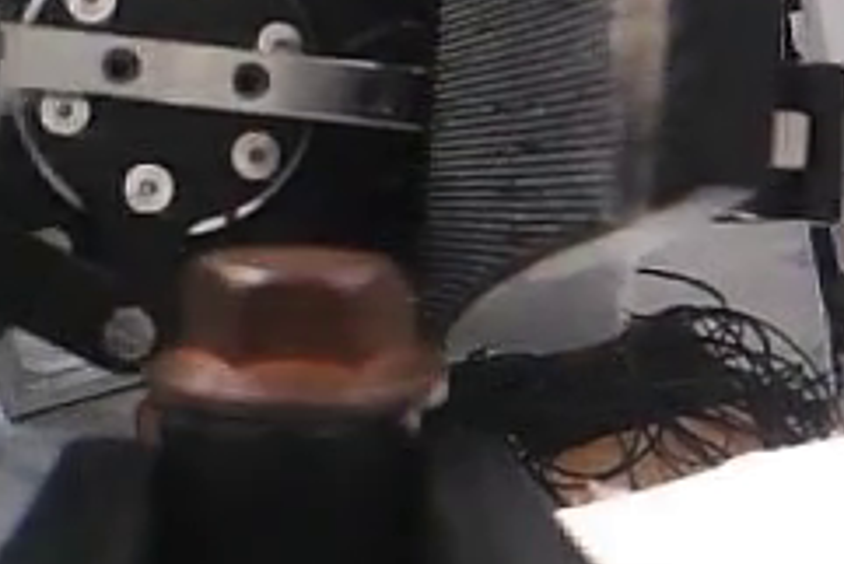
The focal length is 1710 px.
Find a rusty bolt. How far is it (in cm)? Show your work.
Location: (285, 327)
Opposite edges: (179, 324), (416, 335)
Size in the image = sqrt((416 - 179)^2 + (335 - 324)^2) = 237 px
Physical size: about 1.6 cm
Depth = focal length * physical size / size in the image = 1710 * 1.6 / 237 = 11.5 cm
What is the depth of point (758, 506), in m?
0.651
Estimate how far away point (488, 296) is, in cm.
18.3
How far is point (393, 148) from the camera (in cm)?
21.0
